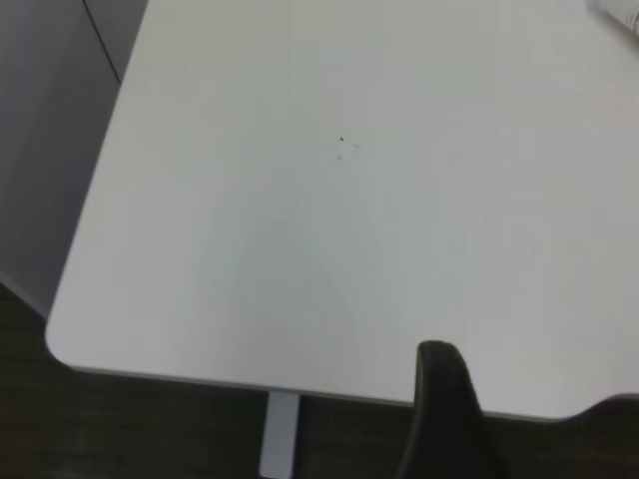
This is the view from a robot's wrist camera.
The point at (54,114) is how far from the camera? Give it in centimeters. Number only. Answer: 96.4
How far away from the viewer does the point at (63,390) sit? Give it in centimeters. Number only. Answer: 142.3
Is the distance from the camera to the point at (607,133) smaller than the distance from the camera to the point at (27,449)? Reply YES or NO. Answer: YES
